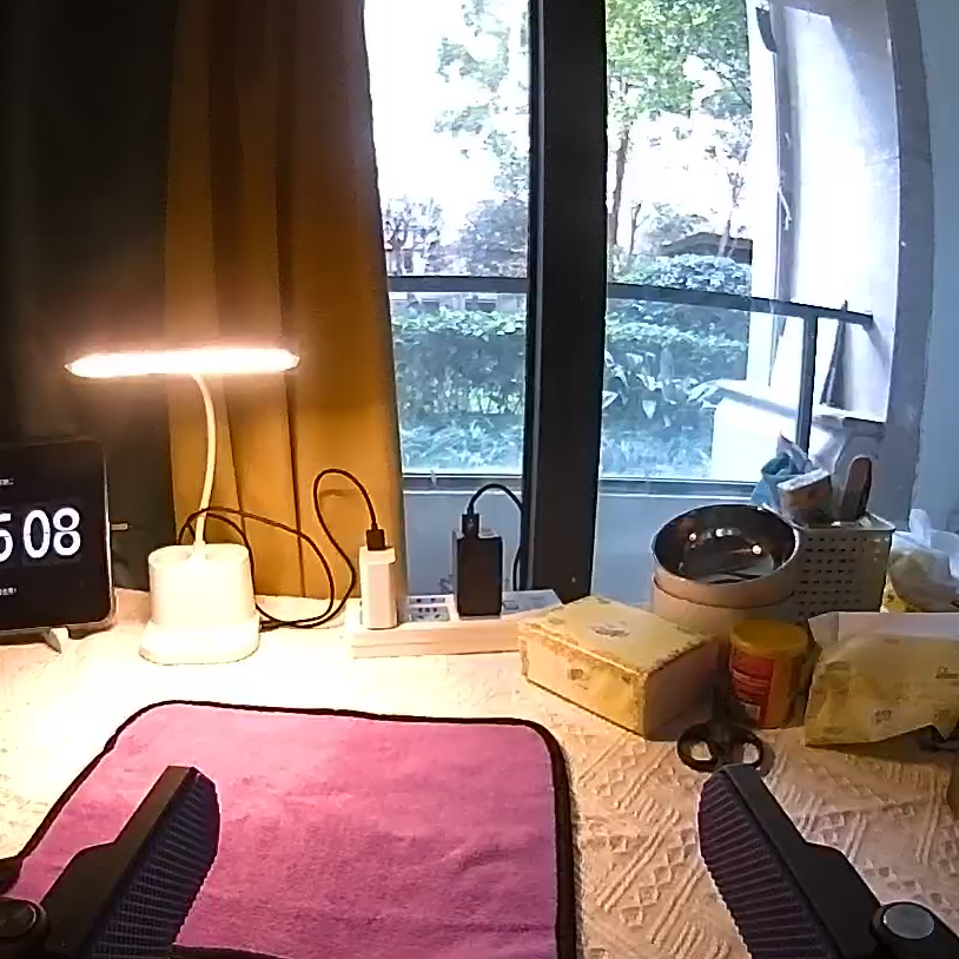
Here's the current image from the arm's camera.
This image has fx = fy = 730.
If arms enter from the left and right edges of the photo and the nearer arm always does the grasp, should the left arm take the desk lamp?
yes
Which side edge, right or left, would the desk lamp leave the frame through if it took the longest horizontal path out?
right
